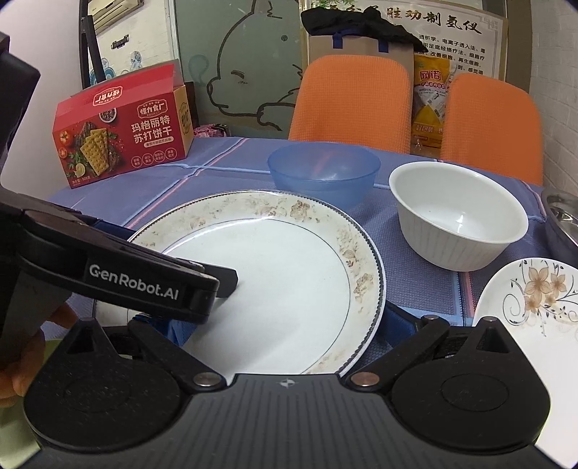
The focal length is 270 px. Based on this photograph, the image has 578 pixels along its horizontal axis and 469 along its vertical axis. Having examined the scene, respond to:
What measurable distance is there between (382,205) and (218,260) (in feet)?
0.514

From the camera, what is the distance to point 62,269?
0.063 m

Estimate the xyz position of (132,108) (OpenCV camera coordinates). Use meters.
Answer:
(-0.227, -0.184, 0.312)

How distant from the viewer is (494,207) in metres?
0.178

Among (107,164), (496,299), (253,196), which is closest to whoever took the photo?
(496,299)

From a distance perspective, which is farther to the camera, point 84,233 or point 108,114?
point 108,114

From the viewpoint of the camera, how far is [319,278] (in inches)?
6.03

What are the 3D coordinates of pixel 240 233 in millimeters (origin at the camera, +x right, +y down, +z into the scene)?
(-37, -1, 205)

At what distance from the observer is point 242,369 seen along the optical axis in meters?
0.115

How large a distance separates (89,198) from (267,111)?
1.243 meters

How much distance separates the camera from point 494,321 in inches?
2.94

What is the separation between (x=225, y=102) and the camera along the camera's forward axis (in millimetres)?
1416

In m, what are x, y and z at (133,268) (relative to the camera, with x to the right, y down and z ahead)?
(-0.051, 0.011, 0.078)

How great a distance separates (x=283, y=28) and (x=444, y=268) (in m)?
1.368

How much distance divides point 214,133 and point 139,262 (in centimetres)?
139.5

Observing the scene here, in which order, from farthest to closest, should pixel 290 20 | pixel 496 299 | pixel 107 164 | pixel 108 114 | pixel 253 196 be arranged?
pixel 290 20 > pixel 107 164 > pixel 108 114 > pixel 253 196 > pixel 496 299

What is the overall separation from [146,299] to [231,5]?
62.52 inches

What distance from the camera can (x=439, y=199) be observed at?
0.214m

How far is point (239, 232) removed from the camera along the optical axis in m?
0.206

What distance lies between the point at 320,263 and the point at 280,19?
1.378m

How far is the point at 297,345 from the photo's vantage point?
123mm

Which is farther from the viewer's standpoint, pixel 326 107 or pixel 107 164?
pixel 326 107

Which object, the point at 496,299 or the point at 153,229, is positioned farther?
the point at 153,229
